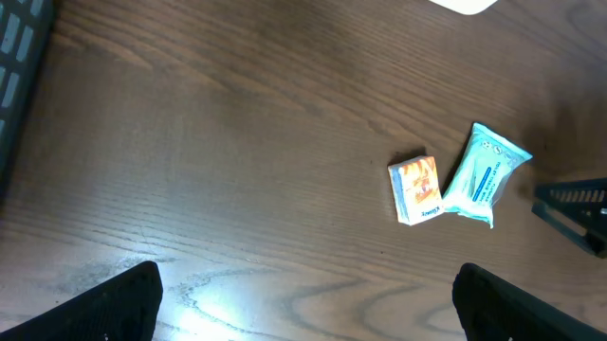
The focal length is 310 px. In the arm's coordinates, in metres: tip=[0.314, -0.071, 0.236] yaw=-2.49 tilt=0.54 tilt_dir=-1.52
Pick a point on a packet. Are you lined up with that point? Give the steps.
Packet: pixel (494, 156)
Spot straight below the gripper: (230, 198)
Gap right in the image ≈ 0.357 m
Gap up in the image ≈ 0.050 m
Image right, in the arm's axes = (cos(yaw), sin(yaw)) = (cos(-2.49), sin(-2.49)) = (-0.795, -0.606)
Image up, in the arm's axes = (-sin(yaw), cos(yaw)) = (0.606, -0.795)
Move = gap right * image right + gap up * image up = 0.357 * (-0.795, -0.606) + 0.050 * (0.606, -0.795) = (-0.254, -0.256) m
New position = tip + move = (0.314, -0.071) + (-0.254, -0.256) = (0.060, -0.327) m
Distance to move = sqrt((-0.254)^2 + (-0.256)^2) = 0.361 m
Lined up (within 0.02 m)? 0.361 >= 0.02, so no
